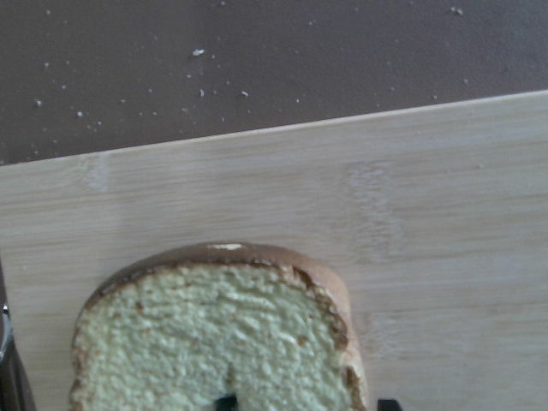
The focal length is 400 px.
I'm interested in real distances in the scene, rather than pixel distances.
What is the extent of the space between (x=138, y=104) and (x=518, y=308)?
0.18 m

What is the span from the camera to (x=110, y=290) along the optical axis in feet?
0.49

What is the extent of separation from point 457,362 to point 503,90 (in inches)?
4.20

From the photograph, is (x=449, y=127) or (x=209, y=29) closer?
(x=449, y=127)

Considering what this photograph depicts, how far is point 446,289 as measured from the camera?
0.15 metres

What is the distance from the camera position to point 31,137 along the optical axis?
0.18 metres

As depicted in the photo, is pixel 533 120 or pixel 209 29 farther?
pixel 209 29

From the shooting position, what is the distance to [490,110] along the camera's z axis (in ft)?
0.46

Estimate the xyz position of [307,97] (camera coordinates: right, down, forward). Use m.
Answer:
(0.013, -0.044, 0.163)

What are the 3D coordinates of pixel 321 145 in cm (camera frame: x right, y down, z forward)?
(1.8, -2.2, 15.0)

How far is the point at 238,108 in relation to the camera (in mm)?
168

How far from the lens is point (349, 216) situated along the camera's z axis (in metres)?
0.15

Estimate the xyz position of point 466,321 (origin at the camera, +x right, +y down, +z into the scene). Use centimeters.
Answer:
(7.4, 4.5, 15.2)

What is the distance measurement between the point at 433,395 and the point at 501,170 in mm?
91

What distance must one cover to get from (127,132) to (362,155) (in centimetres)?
10.4

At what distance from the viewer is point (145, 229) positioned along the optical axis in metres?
0.16

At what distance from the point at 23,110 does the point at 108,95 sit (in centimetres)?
4.4

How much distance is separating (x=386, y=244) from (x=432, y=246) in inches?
0.67

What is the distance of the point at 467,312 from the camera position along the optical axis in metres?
0.15

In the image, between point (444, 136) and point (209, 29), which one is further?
point (209, 29)

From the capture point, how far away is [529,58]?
0.488ft
